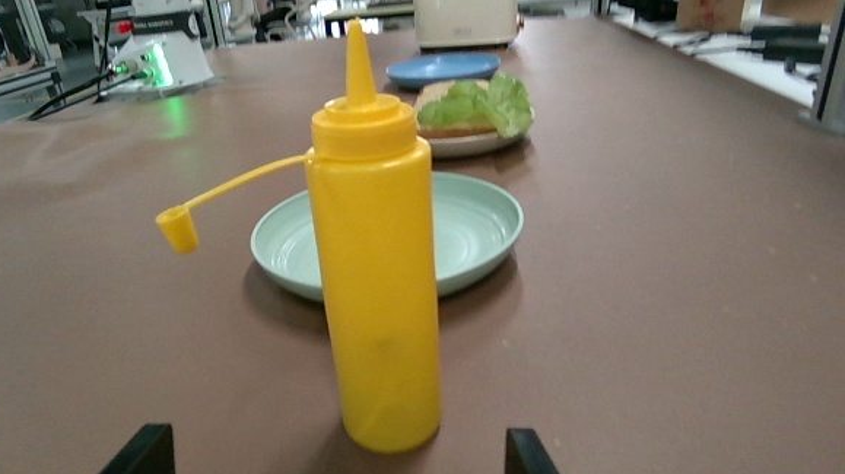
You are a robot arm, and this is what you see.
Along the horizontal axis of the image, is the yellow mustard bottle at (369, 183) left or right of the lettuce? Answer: left
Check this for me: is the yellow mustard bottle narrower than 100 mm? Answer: yes
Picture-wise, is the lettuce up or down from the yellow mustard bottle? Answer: up
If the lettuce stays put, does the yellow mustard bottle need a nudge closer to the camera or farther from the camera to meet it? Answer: farther
